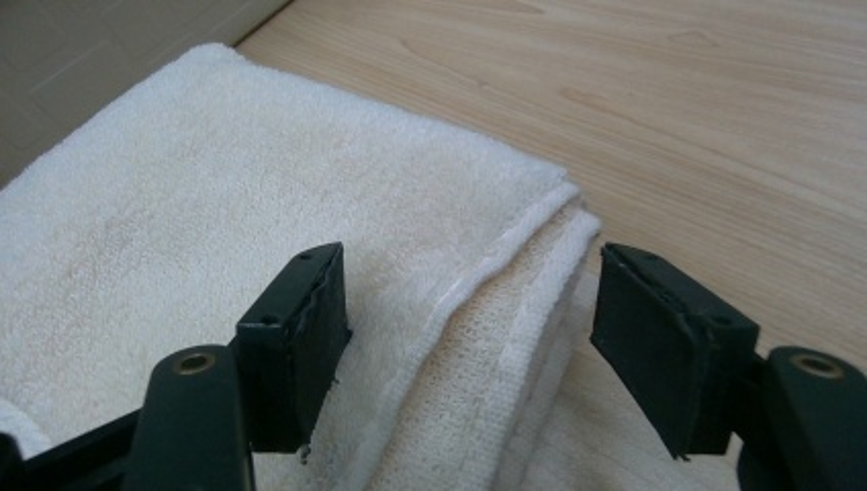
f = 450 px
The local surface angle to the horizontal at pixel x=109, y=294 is 12°.
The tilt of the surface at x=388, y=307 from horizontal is 13°.
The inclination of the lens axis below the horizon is 56°.
